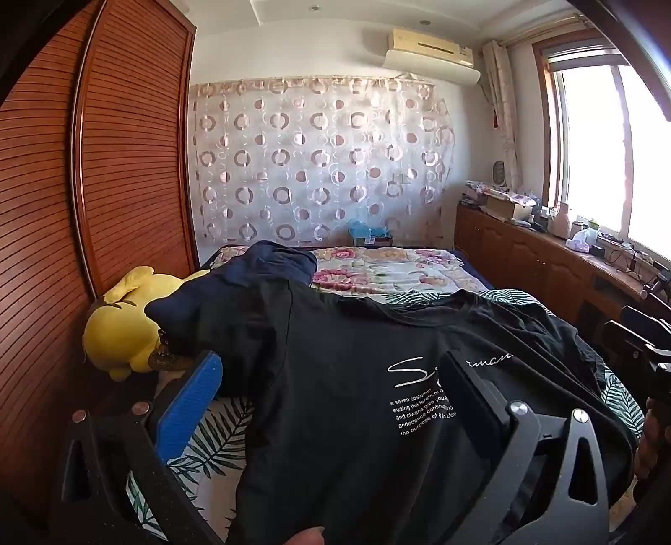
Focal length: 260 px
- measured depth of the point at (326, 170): 1.95 meters
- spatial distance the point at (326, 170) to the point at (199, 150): 1.09 meters
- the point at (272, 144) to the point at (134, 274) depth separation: 1.23 meters
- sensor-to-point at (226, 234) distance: 2.08 meters
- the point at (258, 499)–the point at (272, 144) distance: 2.14 meters
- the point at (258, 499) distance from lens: 0.15 meters
